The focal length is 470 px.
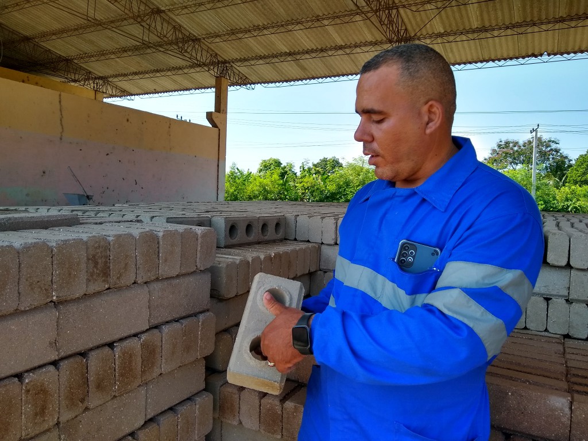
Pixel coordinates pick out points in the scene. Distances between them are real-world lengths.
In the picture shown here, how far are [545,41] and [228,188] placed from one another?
14.8 metres

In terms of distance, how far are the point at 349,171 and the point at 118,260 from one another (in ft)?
72.3

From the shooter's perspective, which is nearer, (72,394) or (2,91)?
(72,394)

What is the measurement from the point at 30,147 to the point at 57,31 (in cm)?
576

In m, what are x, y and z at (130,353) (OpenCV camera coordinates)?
(-0.80, 0.65, 2.29)

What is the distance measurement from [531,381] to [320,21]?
1058 centimetres

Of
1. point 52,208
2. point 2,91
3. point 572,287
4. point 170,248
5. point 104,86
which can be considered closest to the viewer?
point 170,248

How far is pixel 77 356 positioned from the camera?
207 centimetres

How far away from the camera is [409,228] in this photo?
1623 mm

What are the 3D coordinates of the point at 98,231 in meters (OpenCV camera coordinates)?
(-0.97, 0.05, 2.31)

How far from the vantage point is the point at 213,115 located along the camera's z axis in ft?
49.1

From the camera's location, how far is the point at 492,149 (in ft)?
143

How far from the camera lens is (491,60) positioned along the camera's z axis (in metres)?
12.9

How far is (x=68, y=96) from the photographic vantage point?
10477 mm

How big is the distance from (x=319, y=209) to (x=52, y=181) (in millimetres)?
6428

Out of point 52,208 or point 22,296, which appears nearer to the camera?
point 22,296

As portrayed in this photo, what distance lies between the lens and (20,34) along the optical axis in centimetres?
1426

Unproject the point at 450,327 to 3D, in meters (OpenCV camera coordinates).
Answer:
(0.43, 0.29, 1.29)

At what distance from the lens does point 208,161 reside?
49.3 ft

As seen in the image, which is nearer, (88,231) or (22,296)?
(22,296)

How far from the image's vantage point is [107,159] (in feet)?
37.7

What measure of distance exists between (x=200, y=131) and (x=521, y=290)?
13.9 m

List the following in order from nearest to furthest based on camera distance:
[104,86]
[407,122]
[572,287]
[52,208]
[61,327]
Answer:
1. [407,122]
2. [61,327]
3. [572,287]
4. [52,208]
5. [104,86]
